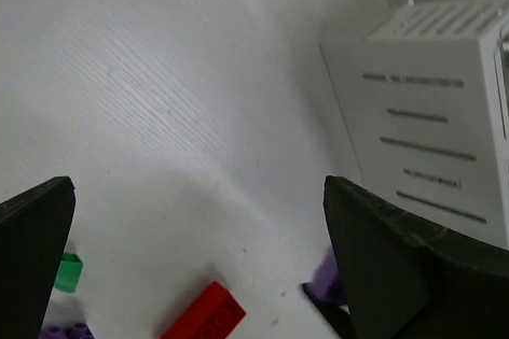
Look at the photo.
Coming at the green lego at [71, 263] from the side opposite the red lego at [215, 313]: is that the left or right in the camera image?
left
A hand sweeping in sideways from the right side of the frame would come level with which one first, the green lego at [71, 263] or the red lego at [215, 313]?
the red lego
